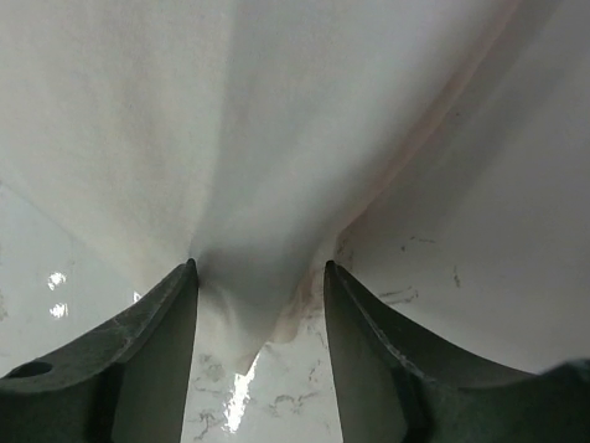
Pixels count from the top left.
- As seen in the photo, which lies farther from the camera: the surface at (351, 223) or the surface at (155, 386)? Reply in plain English.
- Probably the surface at (351, 223).
- Under 0.06m from the camera, the surface at (573, 241)? (yes/no)
- no
- If I'm looking through this camera, how far away is the surface at (404, 148) in metres? Reply in plain English.
- Its depth is about 0.128m.
- Measure the straight-line distance from the surface at (234, 293) to the surface at (541, 58). Use metres. Reply in plain English.
- About 0.102m apart.
- How far is the surface at (573, 241) to the surface at (404, 148) in metres? Reply in plain English.
- They're about 0.047m apart.
